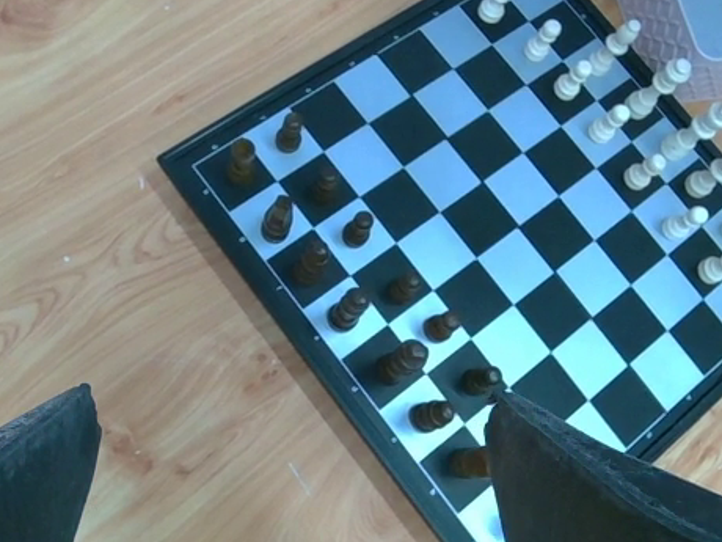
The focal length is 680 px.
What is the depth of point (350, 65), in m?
0.430
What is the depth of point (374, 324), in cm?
39.2
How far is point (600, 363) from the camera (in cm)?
40.6
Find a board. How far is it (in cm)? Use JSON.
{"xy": [495, 197], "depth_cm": 42.2}
